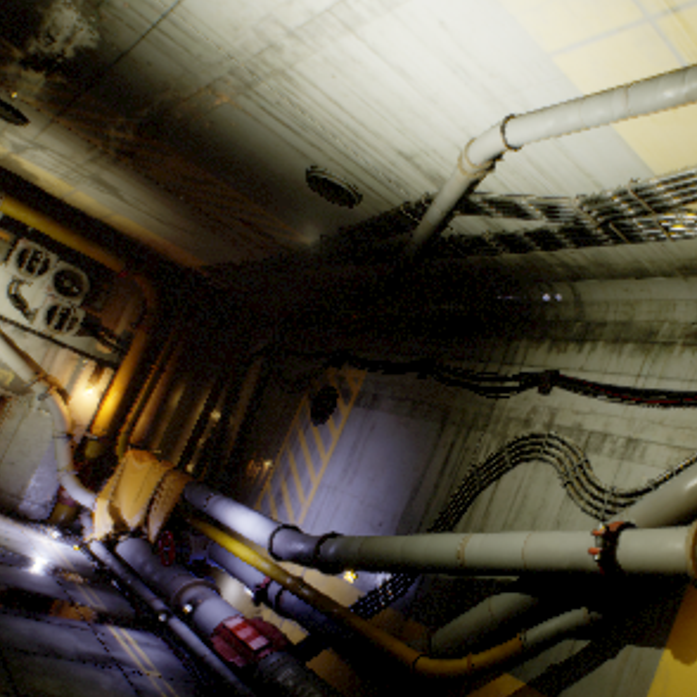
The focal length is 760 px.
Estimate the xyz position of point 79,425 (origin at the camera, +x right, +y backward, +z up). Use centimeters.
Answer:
(-635, -1971, -205)

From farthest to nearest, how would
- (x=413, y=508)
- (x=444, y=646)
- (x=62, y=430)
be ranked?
(x=62, y=430) > (x=413, y=508) > (x=444, y=646)

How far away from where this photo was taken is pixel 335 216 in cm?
1235

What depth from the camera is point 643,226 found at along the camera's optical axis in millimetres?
7974

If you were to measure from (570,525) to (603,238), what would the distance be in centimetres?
346

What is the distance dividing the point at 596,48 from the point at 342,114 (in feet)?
11.9

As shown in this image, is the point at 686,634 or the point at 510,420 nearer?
the point at 686,634

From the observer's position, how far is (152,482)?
1742cm

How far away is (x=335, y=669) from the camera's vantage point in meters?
11.3

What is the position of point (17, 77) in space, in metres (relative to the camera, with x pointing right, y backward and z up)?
(-4.73, -12.97, 3.87)

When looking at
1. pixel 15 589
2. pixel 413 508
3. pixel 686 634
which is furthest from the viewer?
pixel 15 589

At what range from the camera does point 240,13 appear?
823 cm

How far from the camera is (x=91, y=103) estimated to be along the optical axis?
41.2ft

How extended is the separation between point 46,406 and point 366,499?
10.1 meters

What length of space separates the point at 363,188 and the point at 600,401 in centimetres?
431

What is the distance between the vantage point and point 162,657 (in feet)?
37.3

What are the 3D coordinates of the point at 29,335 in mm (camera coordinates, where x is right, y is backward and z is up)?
(-7183, -19322, 104)

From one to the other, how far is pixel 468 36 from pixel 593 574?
5.04 meters

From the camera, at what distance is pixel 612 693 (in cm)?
736

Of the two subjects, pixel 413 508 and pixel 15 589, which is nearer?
pixel 413 508

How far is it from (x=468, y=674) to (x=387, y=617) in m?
2.99

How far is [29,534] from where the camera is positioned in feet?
56.3
